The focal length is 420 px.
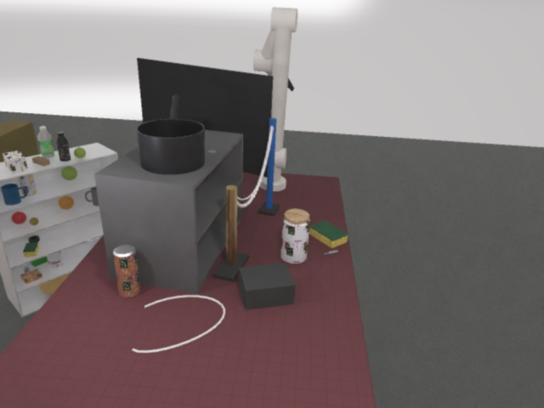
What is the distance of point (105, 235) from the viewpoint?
110.6 cm

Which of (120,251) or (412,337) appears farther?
(412,337)

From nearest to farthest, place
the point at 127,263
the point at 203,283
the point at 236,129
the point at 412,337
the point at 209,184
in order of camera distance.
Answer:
the point at 127,263, the point at 203,283, the point at 209,184, the point at 236,129, the point at 412,337

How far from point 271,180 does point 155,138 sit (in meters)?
0.582

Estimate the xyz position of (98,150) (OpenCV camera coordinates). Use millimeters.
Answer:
(-988, -302, 2413)

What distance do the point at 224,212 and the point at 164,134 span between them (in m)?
0.428

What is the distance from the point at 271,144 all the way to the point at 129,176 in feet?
1.845

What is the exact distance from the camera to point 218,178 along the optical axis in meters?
1.424

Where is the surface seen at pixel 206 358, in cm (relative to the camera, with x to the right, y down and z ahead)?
(-14.3, 33.9, 93.2)

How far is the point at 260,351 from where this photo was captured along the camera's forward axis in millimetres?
956

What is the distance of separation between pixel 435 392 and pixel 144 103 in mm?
1849

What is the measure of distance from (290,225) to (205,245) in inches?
11.44

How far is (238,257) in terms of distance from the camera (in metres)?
1.262

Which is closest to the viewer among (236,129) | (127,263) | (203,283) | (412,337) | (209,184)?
(127,263)

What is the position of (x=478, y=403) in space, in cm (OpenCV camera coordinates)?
(95.1, 91.5, 194.9)

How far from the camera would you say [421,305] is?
255.7cm

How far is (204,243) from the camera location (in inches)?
52.48

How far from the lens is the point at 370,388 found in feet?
2.887

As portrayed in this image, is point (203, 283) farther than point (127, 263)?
Yes

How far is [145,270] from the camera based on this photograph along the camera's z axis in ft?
3.706

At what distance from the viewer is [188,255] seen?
1.078m

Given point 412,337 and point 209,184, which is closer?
point 209,184

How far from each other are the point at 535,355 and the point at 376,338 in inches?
32.53
